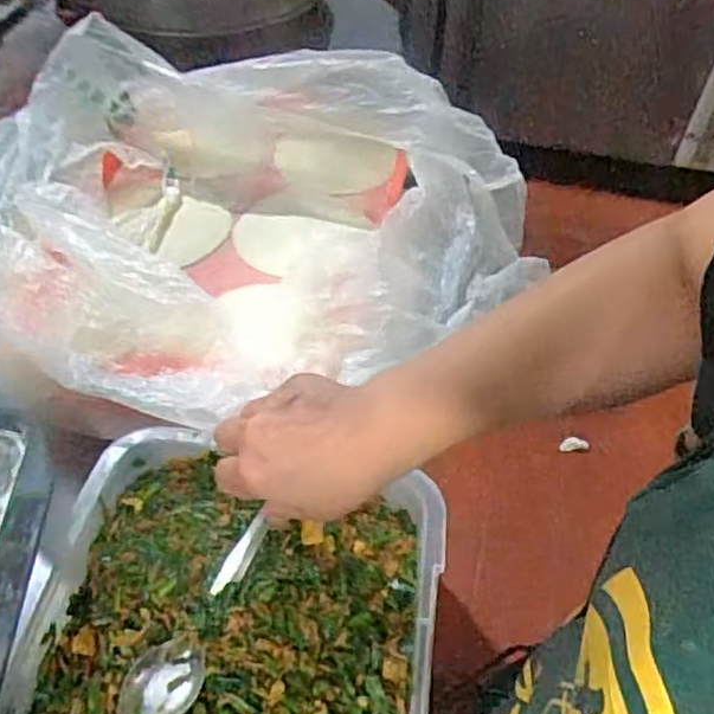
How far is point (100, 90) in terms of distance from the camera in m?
0.73

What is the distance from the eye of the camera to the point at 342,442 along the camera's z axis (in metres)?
0.40

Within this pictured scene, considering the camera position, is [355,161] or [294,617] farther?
[355,161]

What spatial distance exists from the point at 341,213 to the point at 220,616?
427 mm

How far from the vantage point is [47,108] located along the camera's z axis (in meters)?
0.70

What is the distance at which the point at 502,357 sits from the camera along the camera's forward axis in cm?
38.7

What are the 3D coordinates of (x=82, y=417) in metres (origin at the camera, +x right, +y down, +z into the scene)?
(-0.225, 0.050, 0.603)

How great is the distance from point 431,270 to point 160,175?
29.5 cm

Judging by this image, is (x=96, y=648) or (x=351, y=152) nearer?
(x=96, y=648)

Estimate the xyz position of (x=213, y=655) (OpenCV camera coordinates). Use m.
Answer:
(-0.093, 0.194, 0.468)

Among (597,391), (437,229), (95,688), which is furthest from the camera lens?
(437,229)

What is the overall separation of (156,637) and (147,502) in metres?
0.09

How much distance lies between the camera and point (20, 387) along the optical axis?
61.1cm

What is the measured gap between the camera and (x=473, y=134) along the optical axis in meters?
0.72

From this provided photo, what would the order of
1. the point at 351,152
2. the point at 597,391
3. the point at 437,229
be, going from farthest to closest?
the point at 351,152 → the point at 437,229 → the point at 597,391

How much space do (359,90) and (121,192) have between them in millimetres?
255

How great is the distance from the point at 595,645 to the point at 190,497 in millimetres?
328

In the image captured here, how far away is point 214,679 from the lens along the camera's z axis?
0.46m

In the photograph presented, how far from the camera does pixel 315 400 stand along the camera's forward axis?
0.42 m

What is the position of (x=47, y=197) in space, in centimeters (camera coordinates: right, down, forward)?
(-25.7, -13.3, 62.3)

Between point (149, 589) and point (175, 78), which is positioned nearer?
point (149, 589)

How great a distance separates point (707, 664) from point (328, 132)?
0.63 meters

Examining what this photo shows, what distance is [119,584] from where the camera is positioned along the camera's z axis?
0.47m
